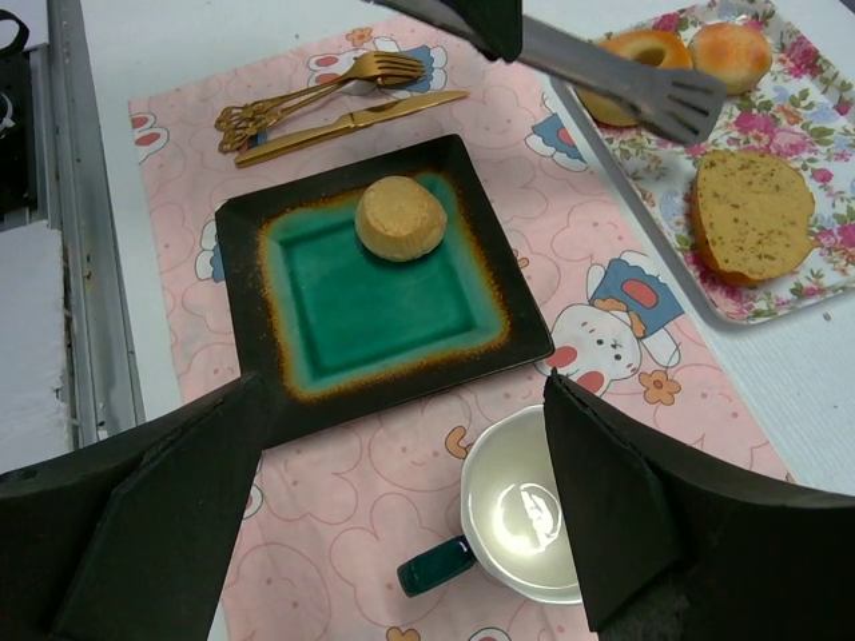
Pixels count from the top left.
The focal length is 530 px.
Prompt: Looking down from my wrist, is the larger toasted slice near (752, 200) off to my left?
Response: Nope.

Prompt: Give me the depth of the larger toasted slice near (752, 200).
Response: Around 37.6 cm.

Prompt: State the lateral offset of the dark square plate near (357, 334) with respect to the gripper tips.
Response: 4.5 cm to the left.

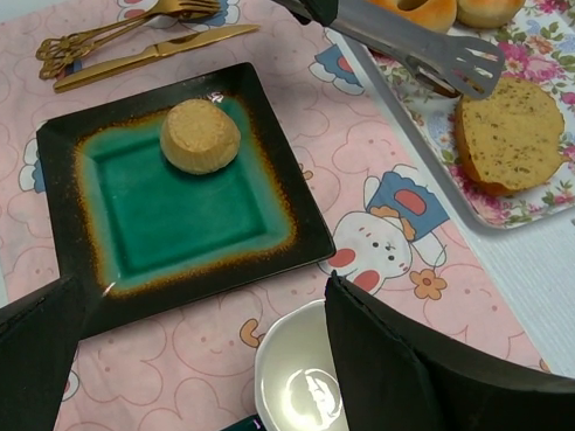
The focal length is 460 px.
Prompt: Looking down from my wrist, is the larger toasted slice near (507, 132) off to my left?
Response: Nope.

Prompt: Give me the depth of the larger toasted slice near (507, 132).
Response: Around 37.0 cm.

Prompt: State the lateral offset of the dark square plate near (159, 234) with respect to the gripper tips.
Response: 4.7 cm to the left.

